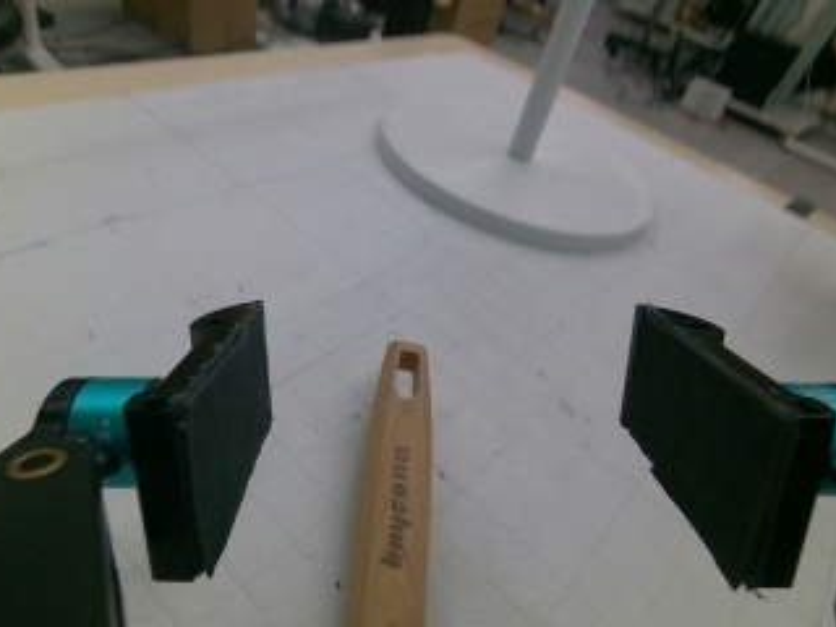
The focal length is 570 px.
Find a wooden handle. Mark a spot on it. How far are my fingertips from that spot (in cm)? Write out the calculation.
Where the fingertips would meet: at (440, 350), depth ~ 11.4 cm
Wooden handle: at (390, 568), depth ~ 16.1 cm
Forward = object depth - fingertip depth = 16.1 - 11.4 = 4.7 cm
Right of the fingertips ~ -1.0 cm
Down from the fingertips ~ 6.5 cm
Total distance = sqrt(forward**2 + right**2 + down**2) = sqrt(4.7**2 + (-1.0)**2 + 6.5**2) = 8.1 cm
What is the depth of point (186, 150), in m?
0.344
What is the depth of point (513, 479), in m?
0.217
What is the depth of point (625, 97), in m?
2.836
